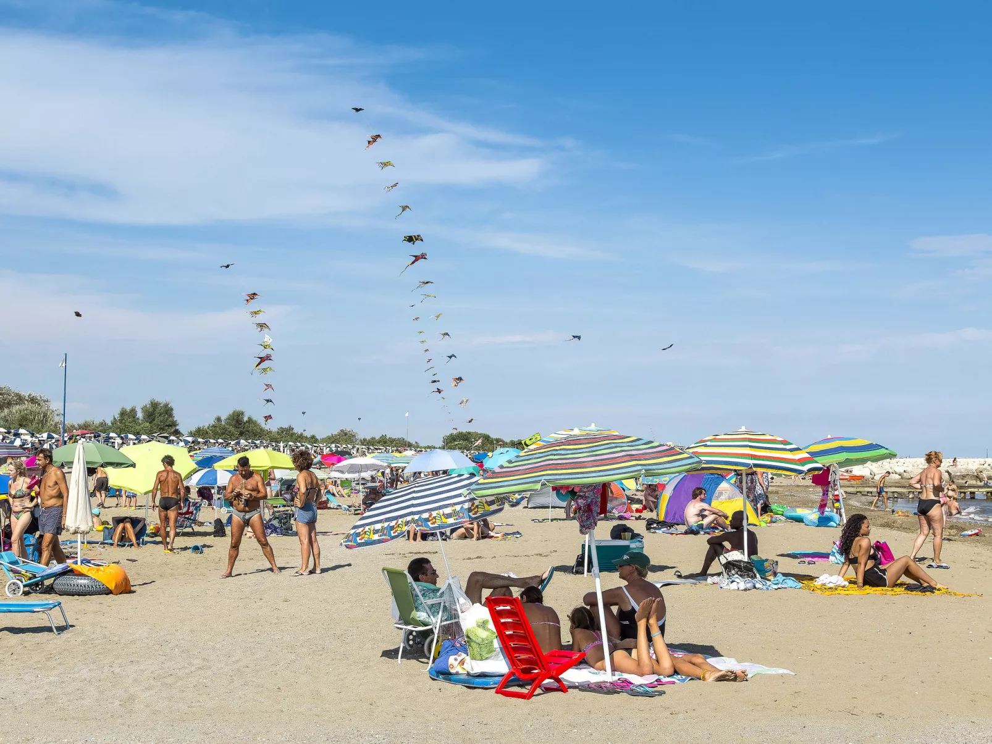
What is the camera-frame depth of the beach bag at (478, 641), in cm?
714.8
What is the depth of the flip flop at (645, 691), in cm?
649.6
